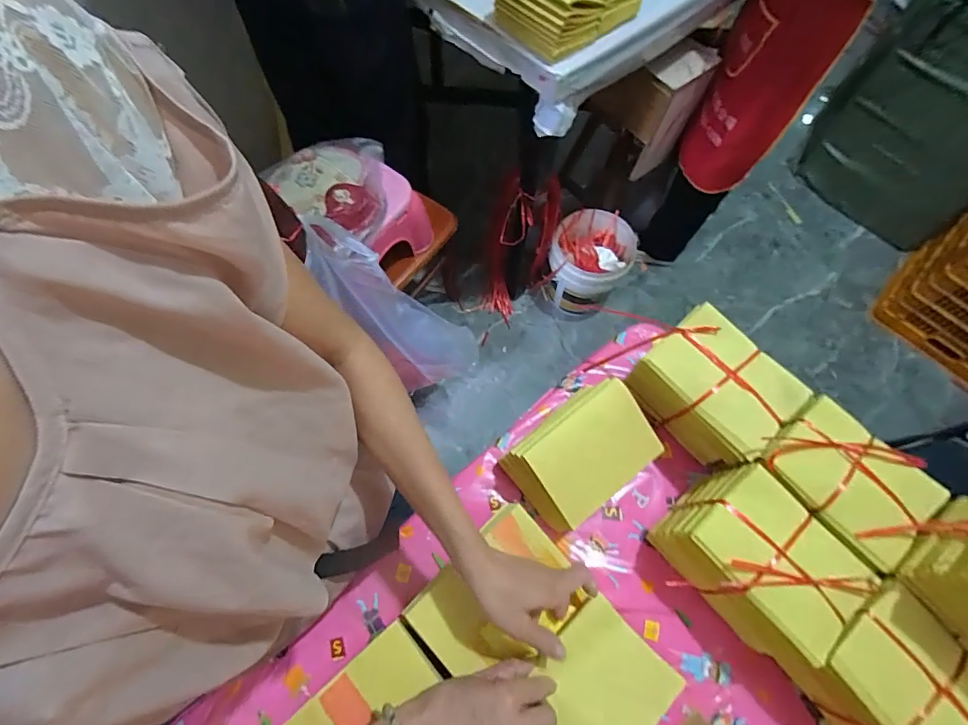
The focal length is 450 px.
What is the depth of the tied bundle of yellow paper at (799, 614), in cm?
53.4
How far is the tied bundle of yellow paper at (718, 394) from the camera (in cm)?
59.6
